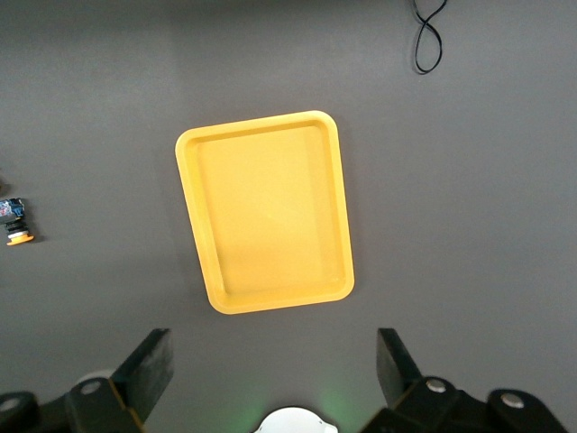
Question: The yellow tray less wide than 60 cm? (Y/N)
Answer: Y

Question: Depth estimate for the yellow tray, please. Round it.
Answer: Looks like 61 cm.

